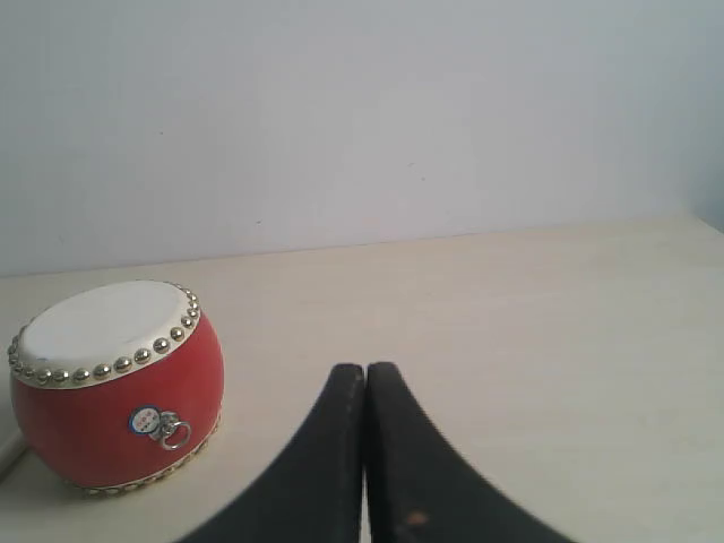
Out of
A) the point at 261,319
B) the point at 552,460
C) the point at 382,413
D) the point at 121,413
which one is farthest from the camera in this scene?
the point at 261,319

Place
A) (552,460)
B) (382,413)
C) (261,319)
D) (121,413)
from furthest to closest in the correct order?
(261,319) > (552,460) > (121,413) > (382,413)

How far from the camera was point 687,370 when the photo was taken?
0.443 metres

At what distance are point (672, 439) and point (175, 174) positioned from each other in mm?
560

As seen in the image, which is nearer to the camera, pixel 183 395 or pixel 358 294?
pixel 183 395

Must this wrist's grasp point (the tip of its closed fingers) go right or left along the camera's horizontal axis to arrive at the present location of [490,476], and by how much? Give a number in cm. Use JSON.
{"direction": "right", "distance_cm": 8.2}

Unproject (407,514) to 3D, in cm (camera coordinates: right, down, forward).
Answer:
(0.6, 3.1, 6.5)

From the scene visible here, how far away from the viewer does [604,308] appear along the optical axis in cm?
53.3

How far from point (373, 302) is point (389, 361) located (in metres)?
0.104

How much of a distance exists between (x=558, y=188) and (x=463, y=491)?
2.188 ft

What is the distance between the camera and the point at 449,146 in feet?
2.164

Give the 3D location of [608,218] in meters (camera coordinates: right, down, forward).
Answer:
(0.313, -0.038, 0.710)

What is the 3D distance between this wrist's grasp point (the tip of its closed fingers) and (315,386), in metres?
0.351

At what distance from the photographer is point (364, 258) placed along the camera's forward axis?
67.3 centimetres

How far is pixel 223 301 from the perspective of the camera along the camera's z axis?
0.606m

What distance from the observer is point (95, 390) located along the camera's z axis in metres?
0.334

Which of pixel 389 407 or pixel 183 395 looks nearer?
pixel 389 407

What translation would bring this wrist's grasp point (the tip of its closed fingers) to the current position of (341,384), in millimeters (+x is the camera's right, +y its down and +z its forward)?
(-5, -9, -17)

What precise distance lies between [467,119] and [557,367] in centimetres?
31.2

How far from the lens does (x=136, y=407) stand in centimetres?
34.4

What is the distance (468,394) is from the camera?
436 millimetres

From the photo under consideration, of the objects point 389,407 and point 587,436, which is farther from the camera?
point 587,436

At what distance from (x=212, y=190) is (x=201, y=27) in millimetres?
183

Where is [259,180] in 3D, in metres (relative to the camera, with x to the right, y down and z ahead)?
(-0.121, -0.083, 0.671)

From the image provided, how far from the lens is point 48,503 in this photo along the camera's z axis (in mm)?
371

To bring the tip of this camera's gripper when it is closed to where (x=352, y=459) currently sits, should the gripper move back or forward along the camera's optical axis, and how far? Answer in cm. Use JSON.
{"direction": "back", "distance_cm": 3.9}

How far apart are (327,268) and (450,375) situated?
24.2 centimetres
